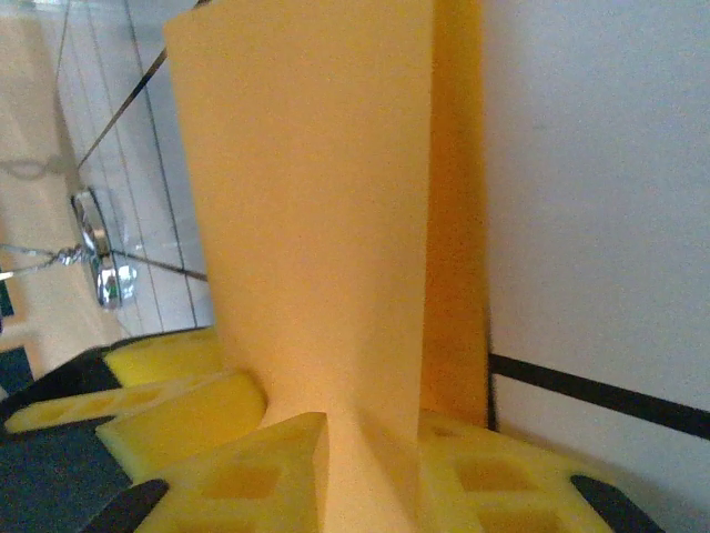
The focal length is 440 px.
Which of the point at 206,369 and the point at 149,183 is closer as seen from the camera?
the point at 206,369

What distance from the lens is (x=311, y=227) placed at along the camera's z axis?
9.8 centimetres

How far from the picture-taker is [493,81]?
0.068m

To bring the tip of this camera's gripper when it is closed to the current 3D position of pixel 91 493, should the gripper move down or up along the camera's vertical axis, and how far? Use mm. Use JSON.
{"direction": "down", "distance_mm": 18}

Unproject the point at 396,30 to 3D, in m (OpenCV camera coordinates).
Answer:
(0.007, -0.039, 0.071)

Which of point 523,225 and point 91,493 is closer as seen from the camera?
point 523,225

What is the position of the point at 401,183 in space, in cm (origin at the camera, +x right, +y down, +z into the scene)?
(0.8, -1.5, 7.7)

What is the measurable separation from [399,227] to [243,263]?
0.063 m

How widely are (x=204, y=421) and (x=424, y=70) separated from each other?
0.100 metres

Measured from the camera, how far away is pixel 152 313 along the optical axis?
35.5 cm

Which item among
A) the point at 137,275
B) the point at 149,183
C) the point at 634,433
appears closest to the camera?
the point at 634,433

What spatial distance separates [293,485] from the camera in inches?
2.49

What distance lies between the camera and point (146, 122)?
0.774ft

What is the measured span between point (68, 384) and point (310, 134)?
0.456 feet

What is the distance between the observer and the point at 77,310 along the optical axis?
618 millimetres

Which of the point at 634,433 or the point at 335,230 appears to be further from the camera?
the point at 335,230

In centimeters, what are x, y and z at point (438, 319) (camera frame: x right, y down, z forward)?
(1.7, 1.0, 8.9)

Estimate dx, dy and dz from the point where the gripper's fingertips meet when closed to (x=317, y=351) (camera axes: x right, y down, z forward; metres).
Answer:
(-0.011, -0.015, 0.014)

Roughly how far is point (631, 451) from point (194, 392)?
98 mm

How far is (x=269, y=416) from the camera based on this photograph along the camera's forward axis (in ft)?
0.431

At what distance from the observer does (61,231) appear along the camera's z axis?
599mm

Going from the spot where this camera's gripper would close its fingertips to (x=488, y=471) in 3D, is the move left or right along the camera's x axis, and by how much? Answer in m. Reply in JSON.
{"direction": "right", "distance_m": 0.020}

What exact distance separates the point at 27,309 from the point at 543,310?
0.702m

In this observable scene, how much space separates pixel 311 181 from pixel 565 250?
2.08 inches

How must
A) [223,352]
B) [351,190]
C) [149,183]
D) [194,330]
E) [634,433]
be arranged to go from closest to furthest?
[634,433], [351,190], [223,352], [194,330], [149,183]

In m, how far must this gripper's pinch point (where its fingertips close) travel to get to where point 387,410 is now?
0.008

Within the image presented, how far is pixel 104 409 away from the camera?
0.366ft
